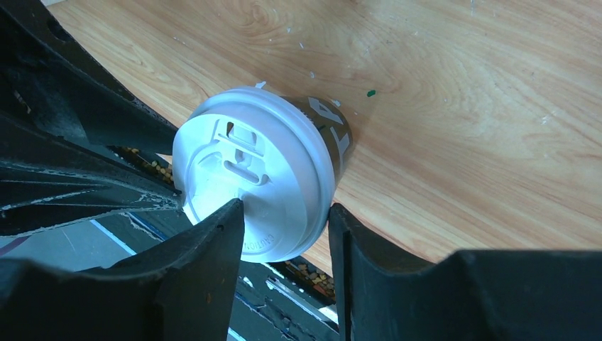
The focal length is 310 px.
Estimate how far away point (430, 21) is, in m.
0.177
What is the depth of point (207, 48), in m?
0.245
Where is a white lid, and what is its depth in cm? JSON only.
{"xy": [251, 156], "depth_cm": 13.4}
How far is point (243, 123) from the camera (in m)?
0.123
